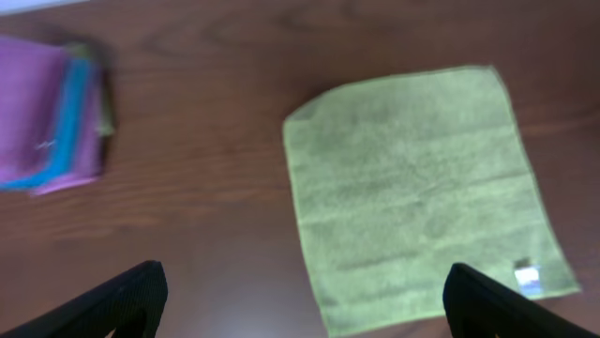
**Question:** Distance of the blue cloth located at (73, 90) from the lens, in cm? Just the number.
**Answer:** 34.6

**Question:** Wrist camera view: which way, up or down, to aim the gripper at the purple cloth located at (32, 61)?
**Answer:** up

**Question:** Compute the lateral displacement of the blue cloth located at (73, 90) from the center of the fingertips. [cm] Just the number. Count right as positive.
**Answer:** -26.3

**Question:** Relative to where the hand is now, is the purple cloth located at (32, 61) left or right?
**Answer:** left

